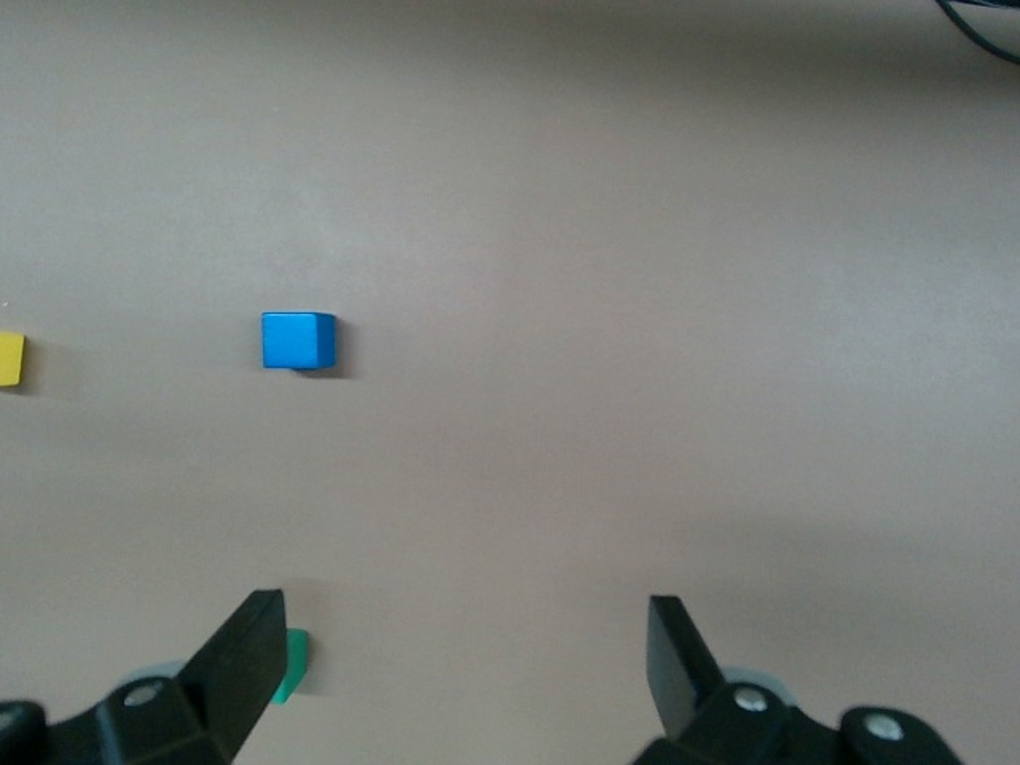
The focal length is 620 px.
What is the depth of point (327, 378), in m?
0.59
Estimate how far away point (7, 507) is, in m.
0.62
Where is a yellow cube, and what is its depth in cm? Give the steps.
Position in the image: (11, 343)
Endpoints: (12, 333), (12, 384)
Apparent size = 384 - 333 = 51 px
Physical size ~ 5.0 cm
Depth = focal length * physical size / apparent size = 620 * 5.0 / 51 = 60.8 cm
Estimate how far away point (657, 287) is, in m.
0.57
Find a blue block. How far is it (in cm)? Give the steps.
Position in the image: (298, 341)
Endpoints: (263, 341), (335, 341)
Apparent size = 335 - 263 = 72 px
Physical size ~ 6.3 cm
Depth = focal length * physical size / apparent size = 620 * 6.3 / 72 = 54.2 cm
